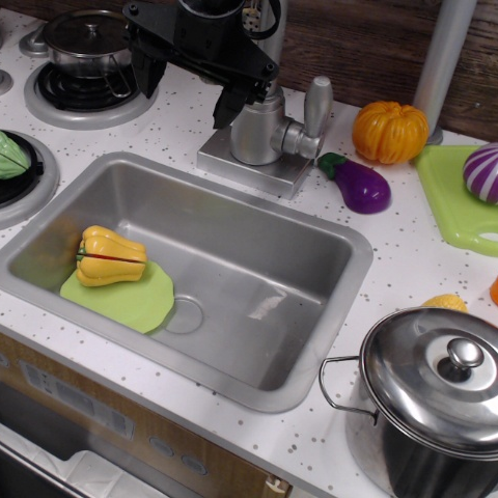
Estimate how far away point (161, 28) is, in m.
0.391
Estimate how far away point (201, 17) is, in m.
0.343
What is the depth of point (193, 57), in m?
0.388
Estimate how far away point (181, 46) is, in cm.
38.4
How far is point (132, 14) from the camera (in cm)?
39.2
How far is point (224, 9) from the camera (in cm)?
34.0
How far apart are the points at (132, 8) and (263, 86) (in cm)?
9.5
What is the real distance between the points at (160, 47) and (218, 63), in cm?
4.4
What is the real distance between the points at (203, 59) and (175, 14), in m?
0.036
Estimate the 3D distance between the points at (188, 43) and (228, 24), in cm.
3.9
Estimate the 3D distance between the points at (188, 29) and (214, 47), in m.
0.018
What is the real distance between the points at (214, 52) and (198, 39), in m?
0.012
